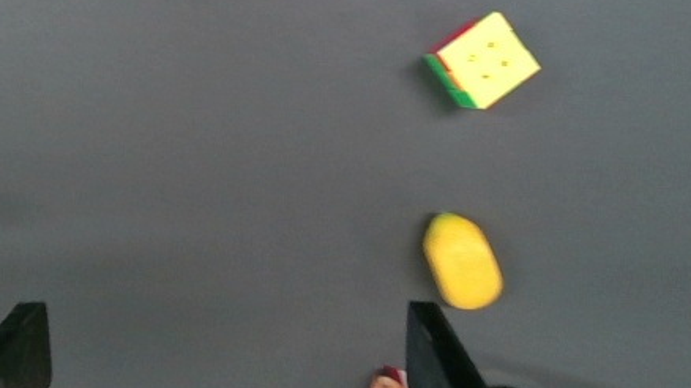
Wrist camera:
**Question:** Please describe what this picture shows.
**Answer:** The picture shows a puzzle cube with a yellow face and a rounded yellow fruit-like object on a plain grey surface, with dark gripper fingers and part of a small red and tan object at the bottom edge.

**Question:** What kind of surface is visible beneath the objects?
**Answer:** The objects are on a plain, dark grey surface.

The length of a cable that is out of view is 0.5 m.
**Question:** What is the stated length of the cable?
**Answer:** The stated length is 0.5 m.

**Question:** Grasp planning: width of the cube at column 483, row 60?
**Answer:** 63 mm

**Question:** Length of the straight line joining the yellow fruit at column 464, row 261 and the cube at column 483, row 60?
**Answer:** 150 mm

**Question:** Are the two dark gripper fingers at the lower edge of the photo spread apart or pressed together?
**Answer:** The gripper fingers are spread apart.

